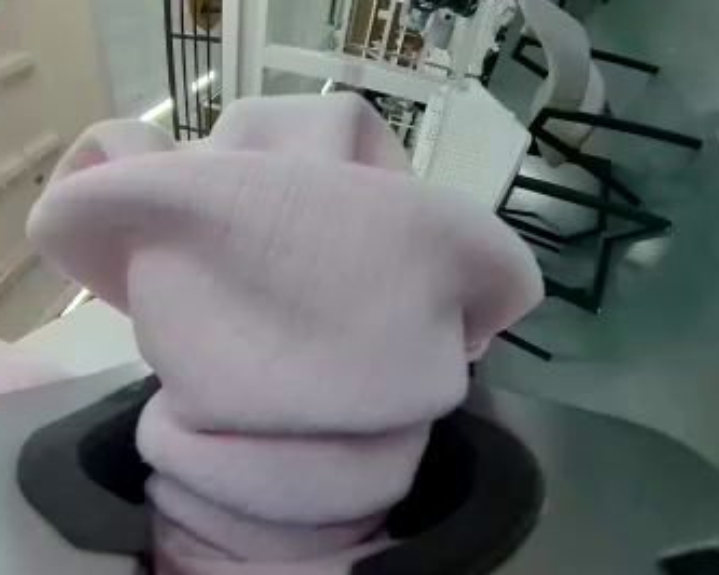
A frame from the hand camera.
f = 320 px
Question: Tell me which of pixel [422, 20] and pixel [519, 150] is more distant from the lens. Use a full sentence.
Answer: In this photo, of pixel [422, 20] and pixel [519, 150], the more distant one is pixel [422, 20].

Question: Would pixel [236, 68] be more than 21 ft from the camera in this shot? (Y/N)
Answer: N.

Question: What is the distance between the camera and pixel [463, 74]? Use a full sentence.
Answer: The distance from the camera to pixel [463, 74] is 9.9 ft.

Question: How far from the camera would you say pixel [91, 68] is? Use a full sentence.
Answer: The estimated depth of pixel [91, 68] from the camera is 9.7 ft.

Question: Distance of pixel [26, 59] from the lens? Use a full sentence.
Answer: Looking through the camera, pixel [26, 59] is about 8.2 ft away.

Question: What's the range from the camera to pixel [262, 57]? Use a full sentence.
Answer: From the lens, pixel [262, 57] is about 9.1 ft away.

